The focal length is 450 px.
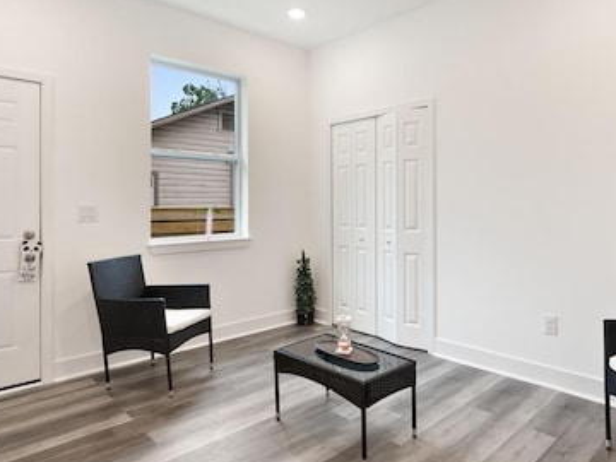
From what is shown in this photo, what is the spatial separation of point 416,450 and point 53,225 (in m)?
2.96

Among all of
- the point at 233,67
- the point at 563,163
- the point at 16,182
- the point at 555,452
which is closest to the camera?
the point at 555,452

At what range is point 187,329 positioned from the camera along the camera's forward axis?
342 centimetres

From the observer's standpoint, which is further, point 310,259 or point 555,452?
point 310,259

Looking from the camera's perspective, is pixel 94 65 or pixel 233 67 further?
pixel 233 67

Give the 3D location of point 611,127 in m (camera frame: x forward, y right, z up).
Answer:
(2.63, 1.97, 0.67)

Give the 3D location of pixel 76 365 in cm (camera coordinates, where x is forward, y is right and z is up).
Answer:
(368, -173, -100)

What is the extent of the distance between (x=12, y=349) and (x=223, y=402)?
1575 millimetres

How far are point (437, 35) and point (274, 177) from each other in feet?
7.01

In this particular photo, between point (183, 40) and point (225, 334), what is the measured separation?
2.75 metres

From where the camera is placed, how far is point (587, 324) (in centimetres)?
281

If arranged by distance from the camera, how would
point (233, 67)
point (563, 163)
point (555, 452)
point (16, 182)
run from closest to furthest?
point (555, 452)
point (563, 163)
point (16, 182)
point (233, 67)

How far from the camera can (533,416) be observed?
8.66 feet

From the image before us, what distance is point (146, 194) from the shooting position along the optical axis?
3.95 m

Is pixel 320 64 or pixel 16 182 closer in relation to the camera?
pixel 16 182

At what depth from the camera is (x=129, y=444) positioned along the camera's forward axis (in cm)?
262

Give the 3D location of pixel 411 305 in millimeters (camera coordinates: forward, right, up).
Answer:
(3973, 957, -661)

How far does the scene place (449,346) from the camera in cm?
368

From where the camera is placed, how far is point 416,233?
389 centimetres

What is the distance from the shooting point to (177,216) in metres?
4.29

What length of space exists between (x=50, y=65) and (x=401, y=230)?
10.0 feet

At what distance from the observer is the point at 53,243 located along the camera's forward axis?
3541mm

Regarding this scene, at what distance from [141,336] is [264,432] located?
3.87 ft
